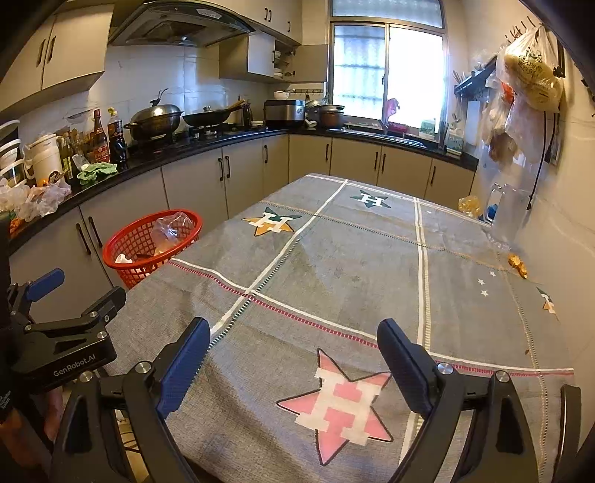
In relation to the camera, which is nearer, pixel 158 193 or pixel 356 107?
pixel 158 193

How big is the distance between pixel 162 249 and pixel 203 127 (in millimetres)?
1228

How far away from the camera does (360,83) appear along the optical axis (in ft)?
5.429

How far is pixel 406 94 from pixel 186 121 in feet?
5.986

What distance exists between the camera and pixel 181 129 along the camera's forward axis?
1269 mm

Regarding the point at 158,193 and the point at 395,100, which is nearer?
the point at 158,193

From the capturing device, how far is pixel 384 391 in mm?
165

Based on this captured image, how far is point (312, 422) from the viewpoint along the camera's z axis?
0.146 meters

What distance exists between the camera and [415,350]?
0.080 metres

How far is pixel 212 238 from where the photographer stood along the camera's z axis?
0.352 meters

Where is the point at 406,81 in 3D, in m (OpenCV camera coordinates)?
(1.013, -1.579, 1.404)

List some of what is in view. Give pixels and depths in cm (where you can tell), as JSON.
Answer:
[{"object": "bright window", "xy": [386, 74]}, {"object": "black countertop", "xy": [156, 159], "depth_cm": 74.3}, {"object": "grey tablecloth", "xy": [353, 268], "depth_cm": 31.3}, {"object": "range hood", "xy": [178, 26]}]

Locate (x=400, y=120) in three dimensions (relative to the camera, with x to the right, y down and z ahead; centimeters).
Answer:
(96.7, -123.5, 163.2)

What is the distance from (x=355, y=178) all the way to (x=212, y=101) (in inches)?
50.93

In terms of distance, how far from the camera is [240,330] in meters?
0.221

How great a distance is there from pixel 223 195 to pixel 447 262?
115.3cm

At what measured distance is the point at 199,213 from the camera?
1082 mm

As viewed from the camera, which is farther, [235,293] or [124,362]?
[235,293]
